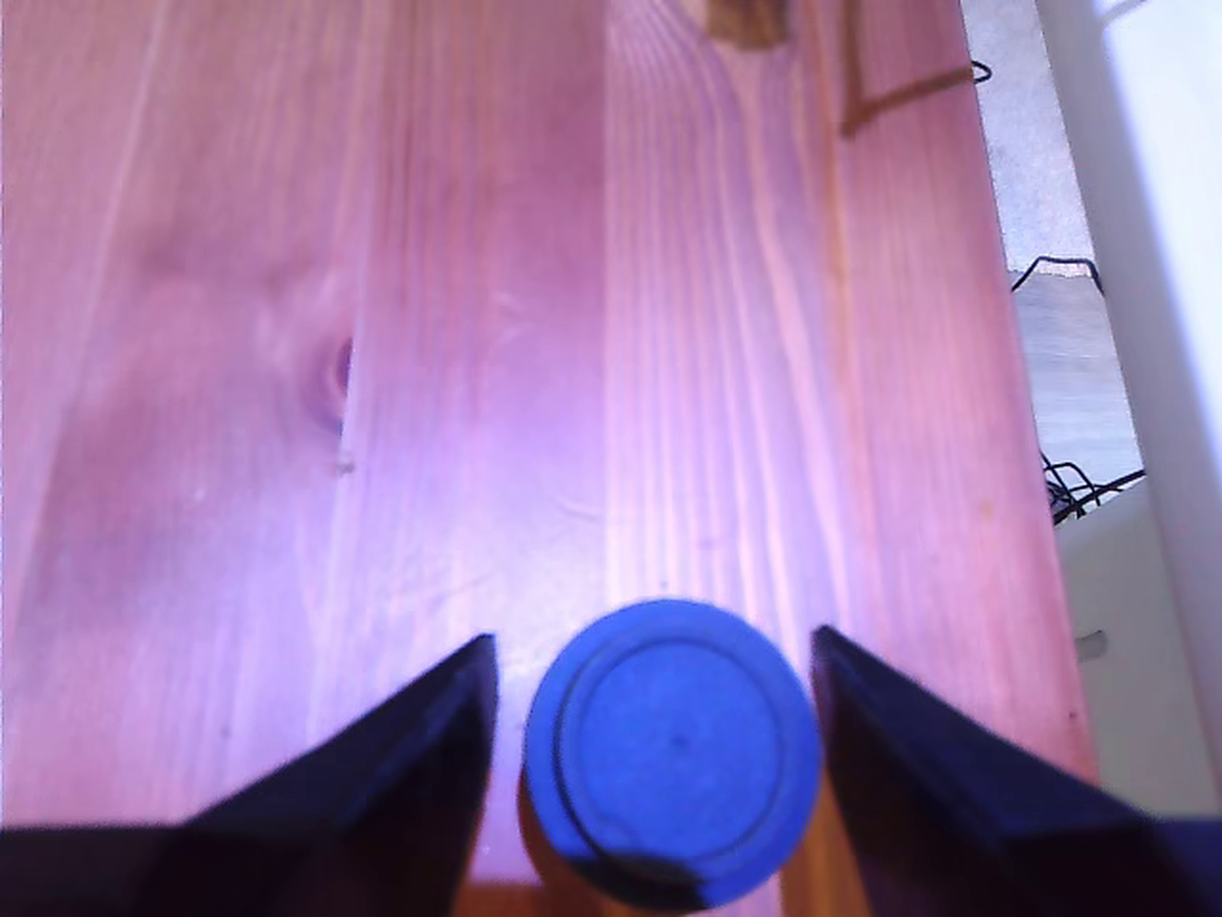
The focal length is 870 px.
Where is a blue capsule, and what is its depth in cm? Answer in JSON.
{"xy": [673, 751], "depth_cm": 10.3}
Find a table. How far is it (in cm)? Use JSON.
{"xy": [382, 383], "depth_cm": 15.8}
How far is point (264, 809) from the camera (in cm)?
8.4
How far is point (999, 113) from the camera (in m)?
1.209
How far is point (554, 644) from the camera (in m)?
0.146
